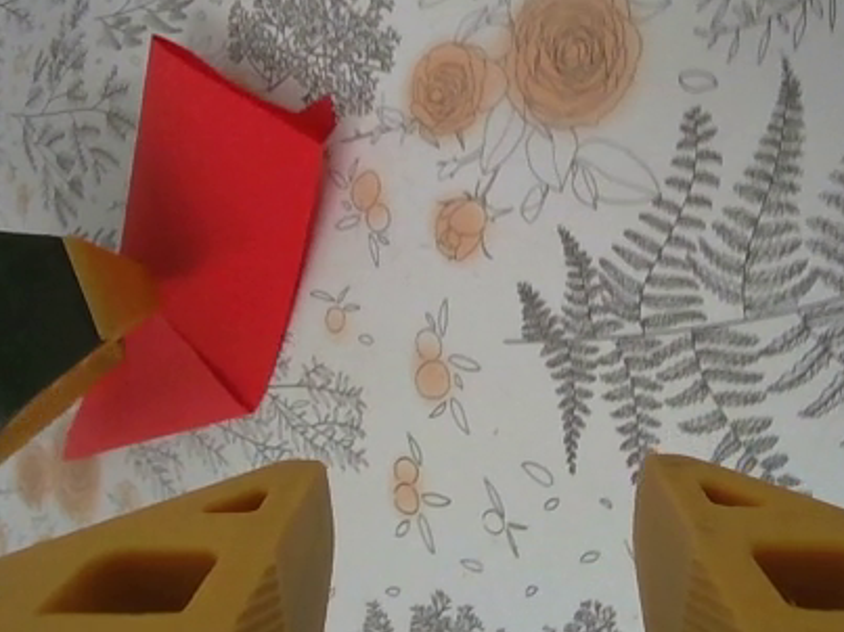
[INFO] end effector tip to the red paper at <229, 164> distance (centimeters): 21.1
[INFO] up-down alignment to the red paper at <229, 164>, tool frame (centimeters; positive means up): -4.1
